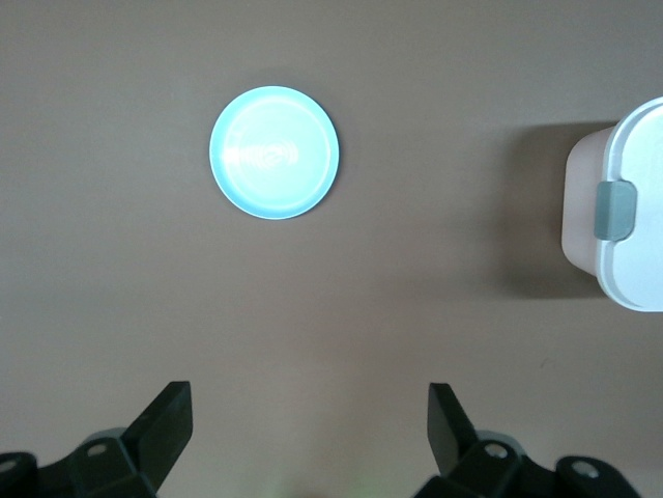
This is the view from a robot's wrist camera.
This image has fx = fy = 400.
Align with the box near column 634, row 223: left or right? right
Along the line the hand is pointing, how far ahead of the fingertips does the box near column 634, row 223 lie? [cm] 28.2
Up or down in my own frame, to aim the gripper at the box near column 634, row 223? up
